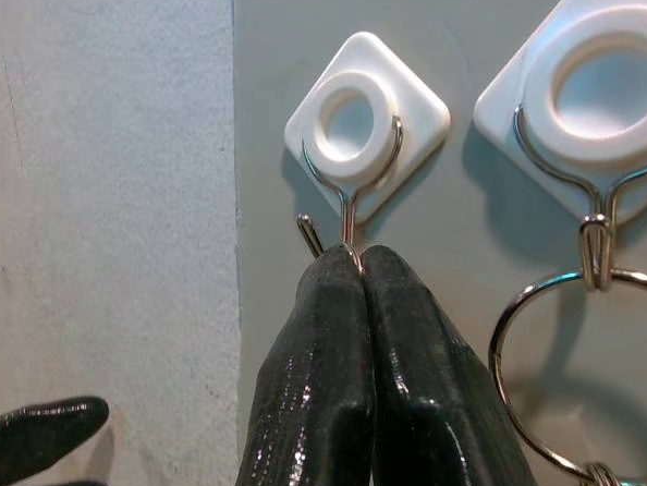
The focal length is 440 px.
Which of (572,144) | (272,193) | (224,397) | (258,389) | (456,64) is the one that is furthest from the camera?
(224,397)

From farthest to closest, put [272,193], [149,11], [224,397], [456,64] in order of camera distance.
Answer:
1. [149,11]
2. [224,397]
3. [272,193]
4. [456,64]

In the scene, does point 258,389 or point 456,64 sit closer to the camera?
point 258,389

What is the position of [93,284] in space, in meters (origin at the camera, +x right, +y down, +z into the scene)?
(-0.128, 0.023, 0.243)

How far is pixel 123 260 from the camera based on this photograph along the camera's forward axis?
22.2cm

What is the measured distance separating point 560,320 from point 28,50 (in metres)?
0.33

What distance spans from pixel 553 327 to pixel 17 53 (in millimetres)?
349

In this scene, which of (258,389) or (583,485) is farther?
(583,485)

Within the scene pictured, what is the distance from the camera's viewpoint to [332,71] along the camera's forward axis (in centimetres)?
13.5

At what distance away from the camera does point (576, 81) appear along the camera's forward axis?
0.09 metres

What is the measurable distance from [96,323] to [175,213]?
9.6 cm

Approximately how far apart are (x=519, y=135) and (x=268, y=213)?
0.09 m

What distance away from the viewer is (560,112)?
0.09 meters

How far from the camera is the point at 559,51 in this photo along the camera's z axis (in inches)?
3.56

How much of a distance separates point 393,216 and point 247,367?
83mm

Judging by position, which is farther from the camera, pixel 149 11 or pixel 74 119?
pixel 74 119

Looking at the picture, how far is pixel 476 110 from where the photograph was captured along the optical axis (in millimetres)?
109

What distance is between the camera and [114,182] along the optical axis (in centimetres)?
22.5

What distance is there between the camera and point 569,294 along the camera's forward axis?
9.8 centimetres

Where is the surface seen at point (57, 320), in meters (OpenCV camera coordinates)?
(-0.167, 0.049, 0.273)

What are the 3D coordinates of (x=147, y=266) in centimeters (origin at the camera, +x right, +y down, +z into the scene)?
(-8.4, 1.1, 20.9)

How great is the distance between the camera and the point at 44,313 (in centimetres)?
28.6

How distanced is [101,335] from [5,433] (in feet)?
0.21
